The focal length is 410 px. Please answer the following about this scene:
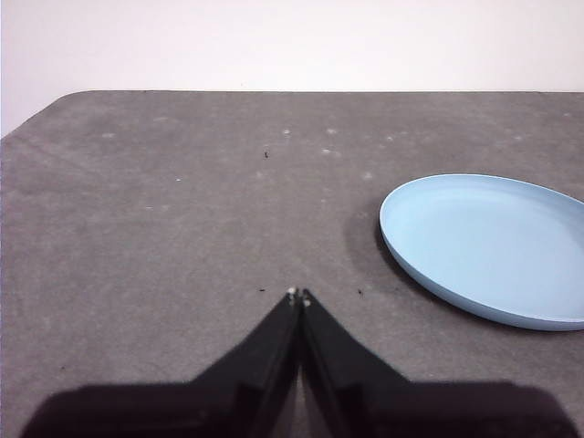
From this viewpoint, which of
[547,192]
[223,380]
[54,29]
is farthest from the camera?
[54,29]

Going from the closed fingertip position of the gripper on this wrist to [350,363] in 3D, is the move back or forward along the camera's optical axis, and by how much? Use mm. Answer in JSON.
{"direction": "back", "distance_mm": 38}

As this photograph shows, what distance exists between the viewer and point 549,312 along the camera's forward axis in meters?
0.289

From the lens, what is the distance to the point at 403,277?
1.060ft

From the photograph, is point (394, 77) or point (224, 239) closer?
point (224, 239)

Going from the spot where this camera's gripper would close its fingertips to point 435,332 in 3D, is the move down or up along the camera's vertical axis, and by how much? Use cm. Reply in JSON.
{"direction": "down", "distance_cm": 4.6}

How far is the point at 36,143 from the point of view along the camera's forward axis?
0.528 meters

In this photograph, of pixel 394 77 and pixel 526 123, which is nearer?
pixel 526 123

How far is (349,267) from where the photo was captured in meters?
0.332

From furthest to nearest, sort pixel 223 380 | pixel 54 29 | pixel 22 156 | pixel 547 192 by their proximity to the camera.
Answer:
pixel 54 29 > pixel 22 156 > pixel 547 192 > pixel 223 380

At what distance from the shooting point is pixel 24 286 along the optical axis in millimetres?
306

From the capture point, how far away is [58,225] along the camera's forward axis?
14.71 inches

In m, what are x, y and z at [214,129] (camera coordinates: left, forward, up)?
(0.119, 0.587, 0.128)

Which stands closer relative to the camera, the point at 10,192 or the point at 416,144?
the point at 10,192

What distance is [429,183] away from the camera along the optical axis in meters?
0.411

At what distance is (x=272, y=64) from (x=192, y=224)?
1.476 ft

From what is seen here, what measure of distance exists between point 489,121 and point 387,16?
24.8 cm

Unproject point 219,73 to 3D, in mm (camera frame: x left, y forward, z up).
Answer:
(140, 732, 258)

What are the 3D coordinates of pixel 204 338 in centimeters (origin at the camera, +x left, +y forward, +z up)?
(6.1, 26.8, -7.7)

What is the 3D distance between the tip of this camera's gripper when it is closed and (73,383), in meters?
0.186

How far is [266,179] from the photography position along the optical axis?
1.508 feet

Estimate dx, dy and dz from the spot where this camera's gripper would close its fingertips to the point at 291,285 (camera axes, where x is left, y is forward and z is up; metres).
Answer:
(0.007, 0.190, -0.020)

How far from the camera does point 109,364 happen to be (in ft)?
0.823

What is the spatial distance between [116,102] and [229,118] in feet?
0.659

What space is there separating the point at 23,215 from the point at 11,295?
4.58 inches

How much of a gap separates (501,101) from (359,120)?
279 mm

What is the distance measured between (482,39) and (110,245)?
69.6cm
